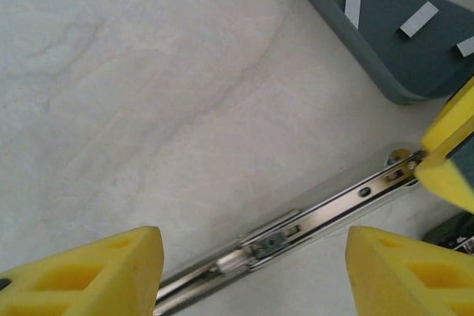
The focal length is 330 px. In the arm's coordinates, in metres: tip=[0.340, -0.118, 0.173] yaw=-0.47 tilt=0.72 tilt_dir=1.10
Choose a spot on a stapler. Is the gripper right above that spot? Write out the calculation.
Stapler: pixel (306, 226)
Spot straight below the gripper: (252, 223)
Gap right in the image ≈ 0.037 m
Gap up in the image ≈ -0.002 m
Image right, in the arm's axes = (cos(yaw), sin(yaw)) = (cos(-0.47), sin(-0.47)) = (0.892, -0.453)
Image up, in the arm's axes = (-sin(yaw), cos(yaw)) = (0.453, 0.892)
Move = gap right × image right + gap up × image up = 0.037 × (0.892, -0.453) + (-0.002) × (0.453, 0.892) = (0.032, -0.019) m
Goal = tip + move = (0.340, -0.118) + (0.032, -0.019) = (0.372, -0.137) m
Length of the move = √(0.032² + (-0.019)²) = 0.037 m
Lined up (within 0.02 m)? 0.037 ≥ 0.02, so no
